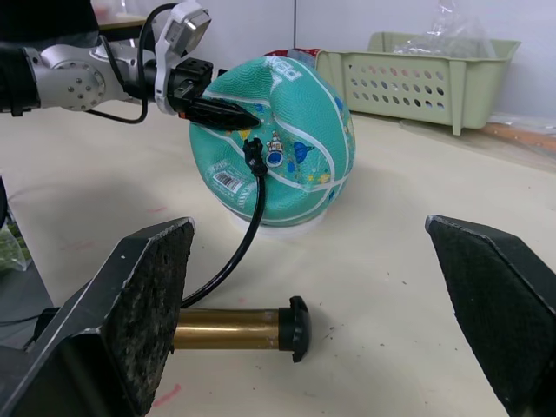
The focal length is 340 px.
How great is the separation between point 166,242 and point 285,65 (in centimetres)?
27.6

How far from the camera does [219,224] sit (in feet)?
1.255

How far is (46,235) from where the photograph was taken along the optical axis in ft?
1.210

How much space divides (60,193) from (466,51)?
0.634 m

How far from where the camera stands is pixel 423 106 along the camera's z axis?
546mm

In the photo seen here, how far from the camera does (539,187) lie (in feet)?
1.399

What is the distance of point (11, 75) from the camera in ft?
1.018

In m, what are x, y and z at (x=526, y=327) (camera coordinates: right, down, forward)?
(0.047, 0.023, 0.063)

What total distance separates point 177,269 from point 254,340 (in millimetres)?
174

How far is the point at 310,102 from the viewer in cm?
30.3

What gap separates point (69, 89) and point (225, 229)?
219 mm

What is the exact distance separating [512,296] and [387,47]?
2.605ft

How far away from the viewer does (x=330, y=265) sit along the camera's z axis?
1.076ft

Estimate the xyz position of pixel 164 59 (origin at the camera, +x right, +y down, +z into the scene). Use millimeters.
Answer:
(-115, -146, 337)

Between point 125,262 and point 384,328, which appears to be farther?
point 384,328

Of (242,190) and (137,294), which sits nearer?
(137,294)

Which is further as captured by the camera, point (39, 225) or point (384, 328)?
point (39, 225)

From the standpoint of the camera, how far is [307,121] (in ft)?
0.987

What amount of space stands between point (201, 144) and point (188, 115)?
1.29 inches

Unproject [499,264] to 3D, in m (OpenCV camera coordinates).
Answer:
(0.046, 0.012, 0.069)

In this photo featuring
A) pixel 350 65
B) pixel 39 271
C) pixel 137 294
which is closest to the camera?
pixel 137 294

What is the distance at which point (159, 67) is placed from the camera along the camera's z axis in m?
0.343

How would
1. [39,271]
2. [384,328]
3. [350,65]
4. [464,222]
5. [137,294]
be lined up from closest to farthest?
1. [137,294]
2. [464,222]
3. [384,328]
4. [39,271]
5. [350,65]
